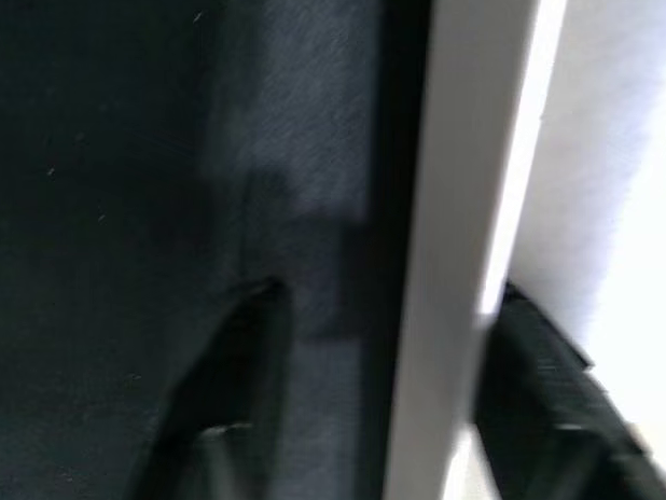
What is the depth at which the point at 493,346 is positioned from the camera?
0.07 meters

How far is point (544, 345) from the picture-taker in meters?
0.07

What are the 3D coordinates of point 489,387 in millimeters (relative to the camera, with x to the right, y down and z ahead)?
(26, 23, 72)

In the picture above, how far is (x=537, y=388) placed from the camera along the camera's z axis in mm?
64

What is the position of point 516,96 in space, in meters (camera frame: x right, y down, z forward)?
(0.029, -0.025, 0.069)

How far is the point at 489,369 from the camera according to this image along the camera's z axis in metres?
0.07

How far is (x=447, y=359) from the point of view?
0.08 metres

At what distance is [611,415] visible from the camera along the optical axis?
0.06m

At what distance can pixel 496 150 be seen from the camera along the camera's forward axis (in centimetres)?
6.3

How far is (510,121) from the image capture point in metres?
0.06

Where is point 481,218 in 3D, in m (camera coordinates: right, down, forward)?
(0.023, -0.005, 0.067)

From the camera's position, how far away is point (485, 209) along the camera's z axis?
0.07 m
